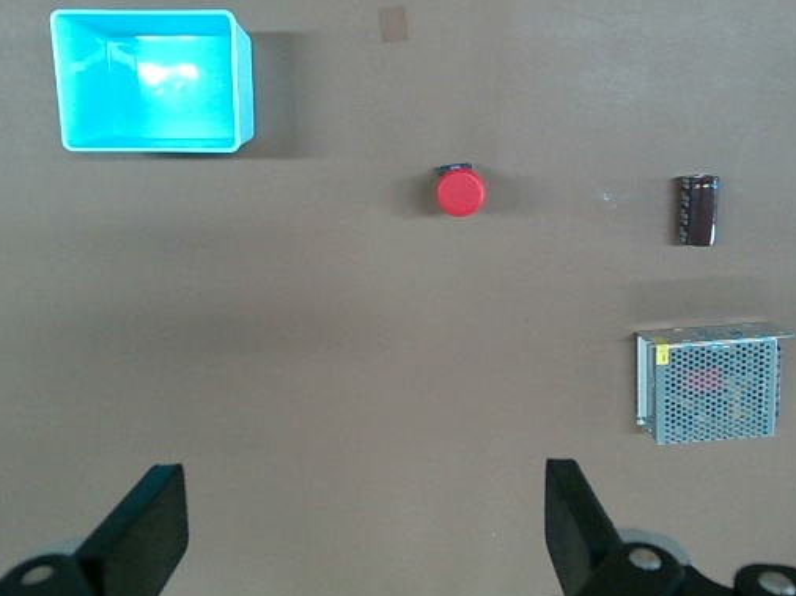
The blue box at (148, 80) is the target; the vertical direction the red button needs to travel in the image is up.
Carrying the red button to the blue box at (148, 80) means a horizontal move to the left in the frame.
